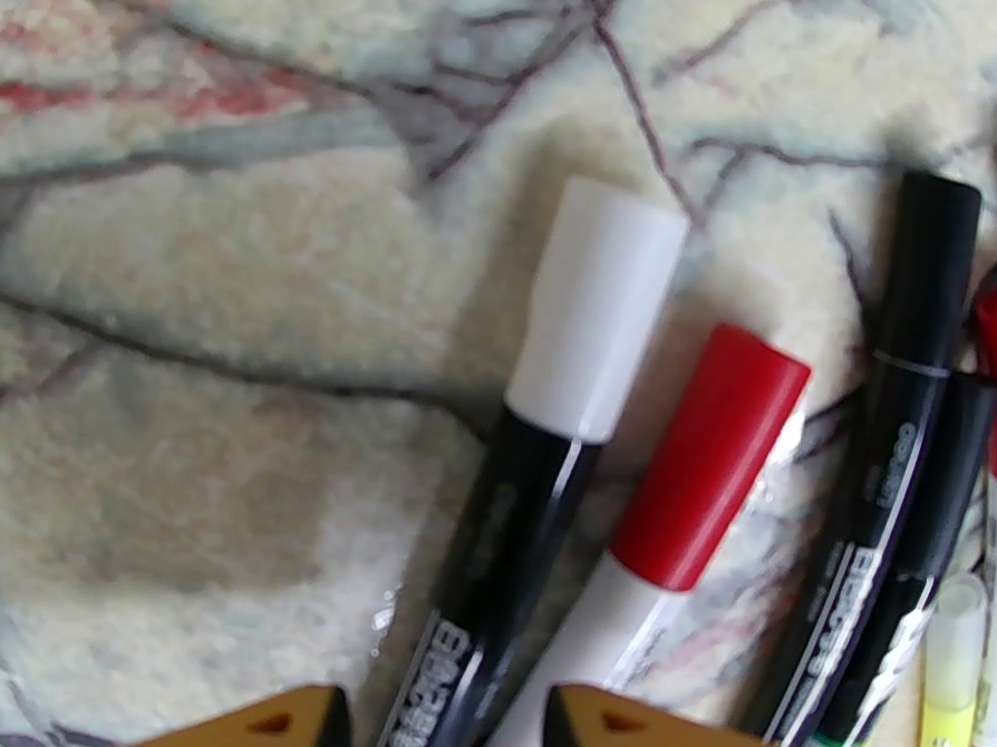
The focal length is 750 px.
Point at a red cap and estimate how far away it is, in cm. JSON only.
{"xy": [744, 389], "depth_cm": 9.7}
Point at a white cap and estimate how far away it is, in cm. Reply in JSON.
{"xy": [610, 251], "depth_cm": 9.1}
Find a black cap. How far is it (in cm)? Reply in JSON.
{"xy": [938, 211], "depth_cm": 9.6}
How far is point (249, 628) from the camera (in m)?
0.109
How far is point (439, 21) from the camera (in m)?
0.091
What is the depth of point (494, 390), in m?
0.105
